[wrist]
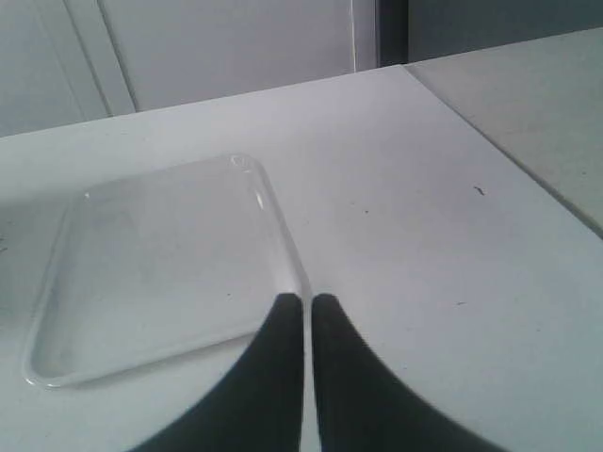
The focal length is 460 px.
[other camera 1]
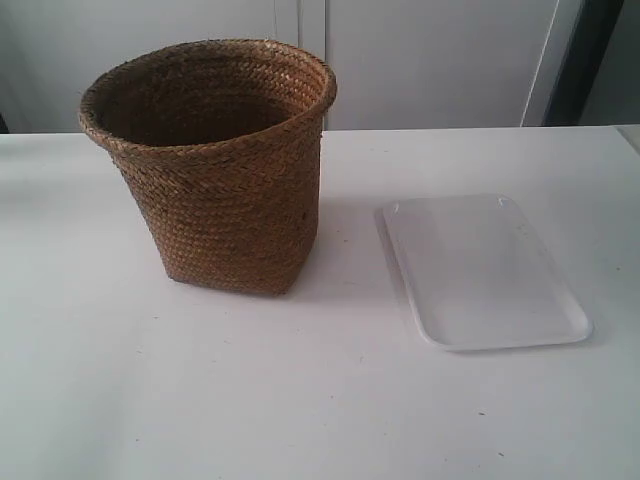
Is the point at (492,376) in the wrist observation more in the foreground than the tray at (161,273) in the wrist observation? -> Yep.
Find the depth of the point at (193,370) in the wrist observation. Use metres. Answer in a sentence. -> The image puts the point at (193,370) in the wrist observation at a depth of 0.287m.
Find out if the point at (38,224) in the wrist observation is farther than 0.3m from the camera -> Yep.
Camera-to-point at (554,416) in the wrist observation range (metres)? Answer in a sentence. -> The point at (554,416) in the wrist observation lies at roughly 0.237m from the camera.
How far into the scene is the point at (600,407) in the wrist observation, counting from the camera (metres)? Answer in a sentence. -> The point at (600,407) in the wrist observation is at a depth of 0.237m.
